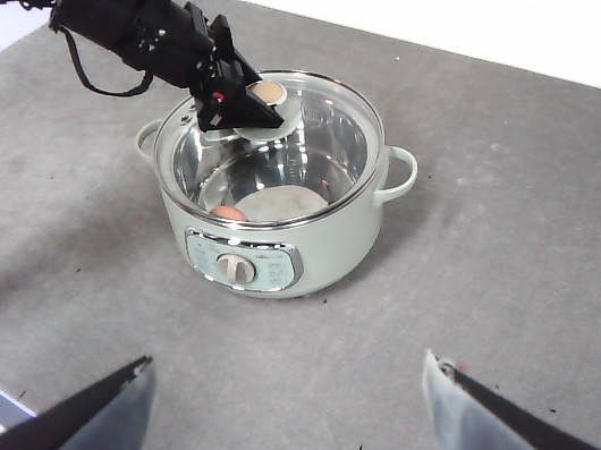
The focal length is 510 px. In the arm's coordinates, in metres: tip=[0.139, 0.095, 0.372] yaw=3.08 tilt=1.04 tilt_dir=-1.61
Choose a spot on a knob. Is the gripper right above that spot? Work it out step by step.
Knob: at (236, 266)
Where the gripper would land: below the image
Gap right in the image ≈ -0.069 m
Gap up in the image ≈ 0.244 m
Image right, in the arm's axes = (cos(yaw), sin(yaw)) = (cos(3.08), sin(3.08)) = (-0.998, 0.062)
Image up, in the arm's axes = (-sin(yaw), cos(yaw)) = (-0.062, -0.998)
Move = gap right × image right + gap up × image up = -0.069 × (-0.998, 0.062) + 0.244 × (-0.062, -0.998) = (0.054, -0.248) m
Target = tip + move = (0.139, 0.095) + (0.054, -0.248) = (0.193, -0.153) m
Distance to move = √(0.054² + (-0.248)²) = 0.254 m
Lined up (within 0.02 m)? 0.254 ≥ 0.02, so no
